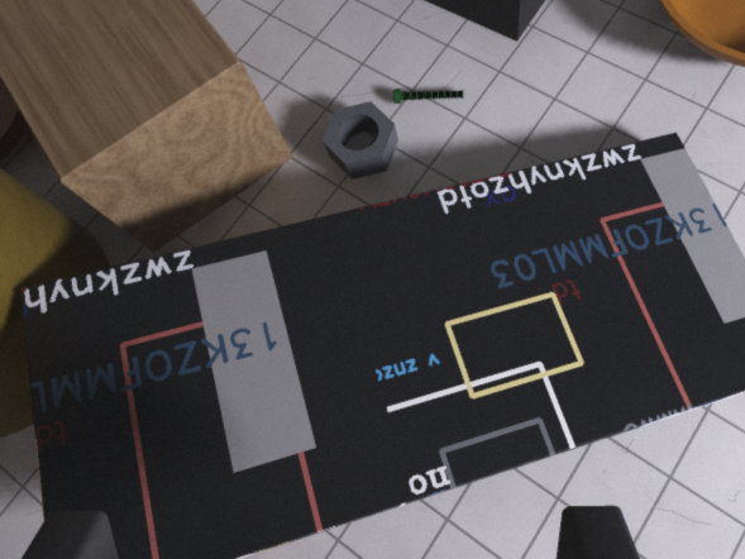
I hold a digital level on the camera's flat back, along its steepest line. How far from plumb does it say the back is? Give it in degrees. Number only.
70
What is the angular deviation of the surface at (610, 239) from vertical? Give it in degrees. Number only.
79
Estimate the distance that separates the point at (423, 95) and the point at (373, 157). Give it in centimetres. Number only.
4
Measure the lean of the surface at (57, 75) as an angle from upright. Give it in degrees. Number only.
90
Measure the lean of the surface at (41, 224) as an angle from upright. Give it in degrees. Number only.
0
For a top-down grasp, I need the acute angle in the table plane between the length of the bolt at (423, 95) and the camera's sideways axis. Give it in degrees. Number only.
3
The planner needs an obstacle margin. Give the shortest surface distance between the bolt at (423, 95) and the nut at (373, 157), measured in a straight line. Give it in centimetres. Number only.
1
